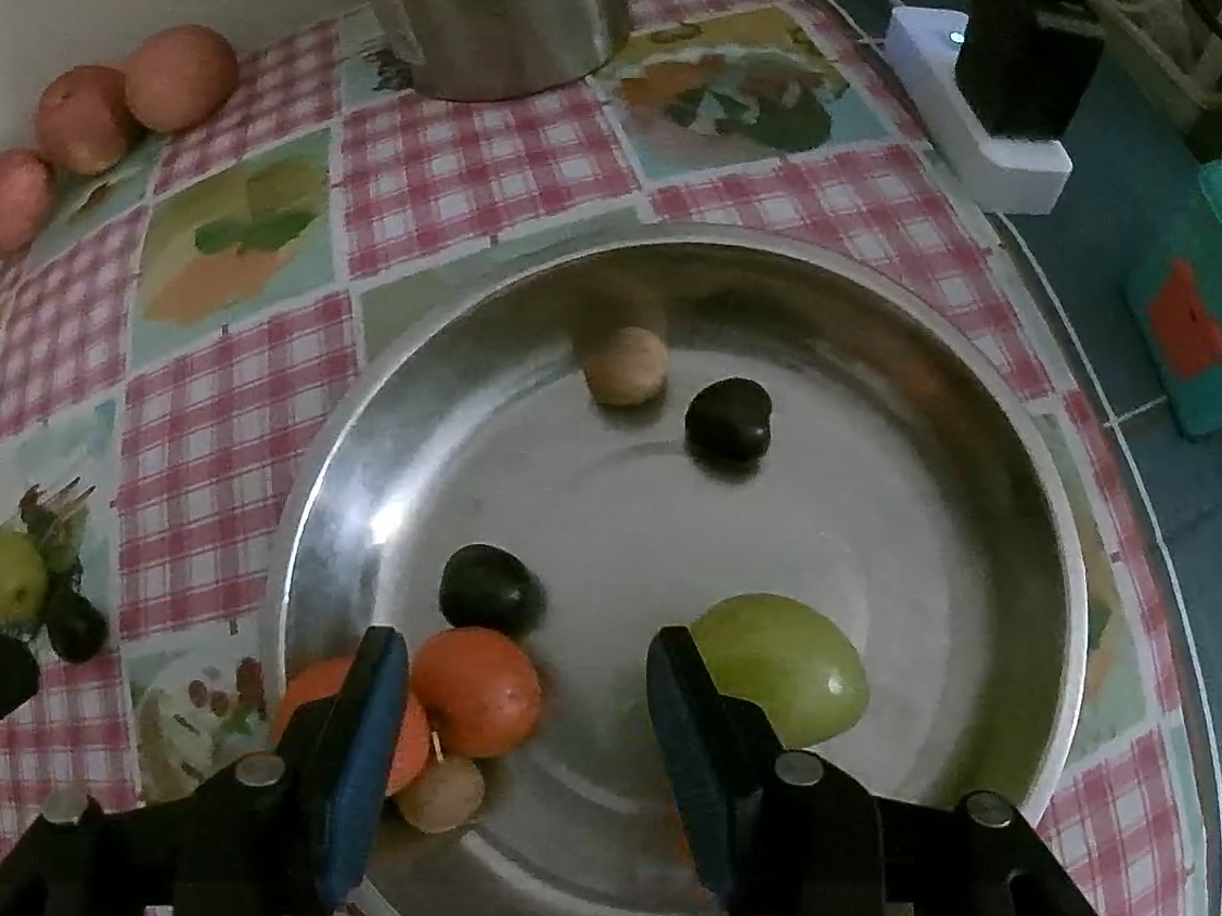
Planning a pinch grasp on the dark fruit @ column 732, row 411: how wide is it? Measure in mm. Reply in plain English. A grasp on the dark fruit @ column 732, row 411 requires a jaw opening of about 25 mm.
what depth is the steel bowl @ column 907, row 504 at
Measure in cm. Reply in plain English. The distance from the camera to the steel bowl @ column 907, row 504 is 17.6 cm.
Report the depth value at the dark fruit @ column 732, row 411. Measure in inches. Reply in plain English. Looking through the camera, the dark fruit @ column 732, row 411 is about 7.3 in away.
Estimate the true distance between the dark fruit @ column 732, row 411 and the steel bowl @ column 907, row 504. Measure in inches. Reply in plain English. The real-world distance between the dark fruit @ column 732, row 411 and the steel bowl @ column 907, row 504 is approximately 2.4 in.
